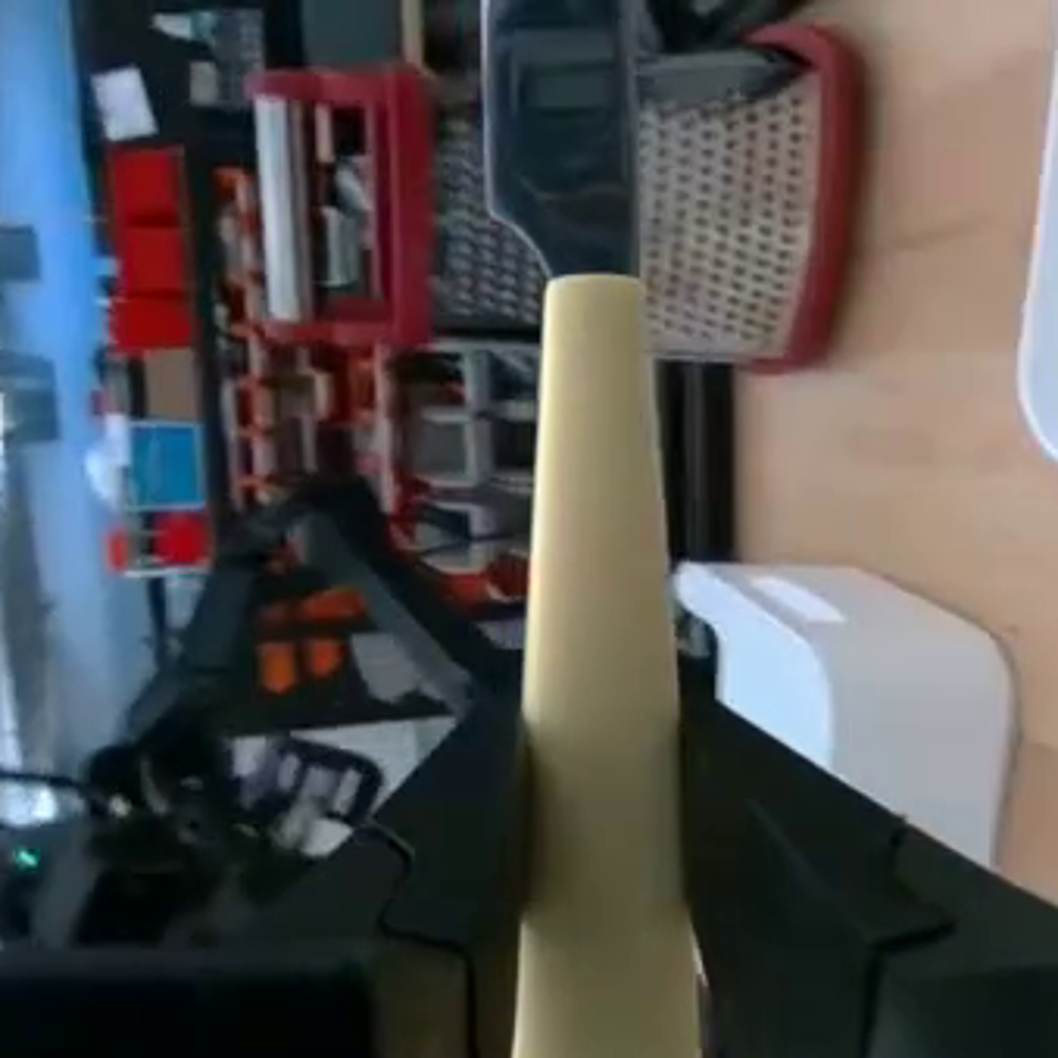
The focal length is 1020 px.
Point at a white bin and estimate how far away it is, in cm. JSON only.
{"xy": [859, 672], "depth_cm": 35.0}
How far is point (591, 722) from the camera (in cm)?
9.6
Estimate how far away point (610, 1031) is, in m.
0.088
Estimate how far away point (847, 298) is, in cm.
45.2
